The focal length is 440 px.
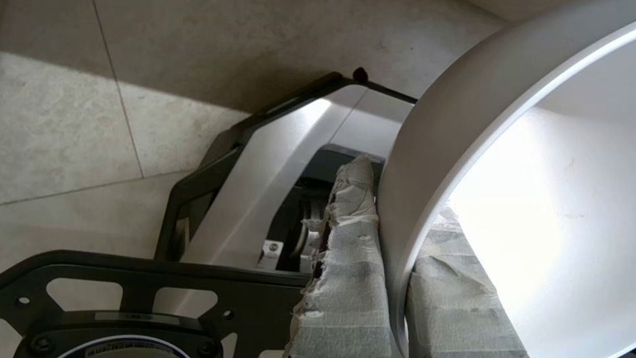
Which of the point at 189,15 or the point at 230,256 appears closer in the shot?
the point at 230,256

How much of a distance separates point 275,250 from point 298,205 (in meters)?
0.08

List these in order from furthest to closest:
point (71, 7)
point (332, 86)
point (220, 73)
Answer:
point (220, 73)
point (71, 7)
point (332, 86)

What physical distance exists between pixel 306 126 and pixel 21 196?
0.50m

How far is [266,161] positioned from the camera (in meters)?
0.60

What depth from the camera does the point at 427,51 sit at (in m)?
0.87

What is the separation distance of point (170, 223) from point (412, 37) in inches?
22.38

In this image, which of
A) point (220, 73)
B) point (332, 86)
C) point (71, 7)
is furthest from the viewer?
point (220, 73)

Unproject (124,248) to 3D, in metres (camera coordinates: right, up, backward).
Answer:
(-0.357, -0.130, -0.819)

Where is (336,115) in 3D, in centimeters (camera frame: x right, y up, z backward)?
(2.6, 8.5, -59.7)

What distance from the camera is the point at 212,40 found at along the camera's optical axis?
0.75 meters

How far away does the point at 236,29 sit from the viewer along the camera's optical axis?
0.76m

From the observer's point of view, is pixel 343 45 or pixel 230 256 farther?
pixel 343 45

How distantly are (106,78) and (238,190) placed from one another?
0.31 m

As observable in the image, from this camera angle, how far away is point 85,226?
78.1 cm

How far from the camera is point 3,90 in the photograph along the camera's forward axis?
688 mm

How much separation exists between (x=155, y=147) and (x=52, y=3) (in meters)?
0.25

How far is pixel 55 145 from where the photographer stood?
0.73 metres

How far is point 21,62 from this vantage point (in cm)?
68.3

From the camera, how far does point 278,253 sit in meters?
0.68

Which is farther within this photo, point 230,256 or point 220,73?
point 220,73

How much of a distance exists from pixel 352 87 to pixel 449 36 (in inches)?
15.50

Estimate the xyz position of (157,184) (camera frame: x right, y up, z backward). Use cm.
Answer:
(-28.8, -1.2, -79.9)
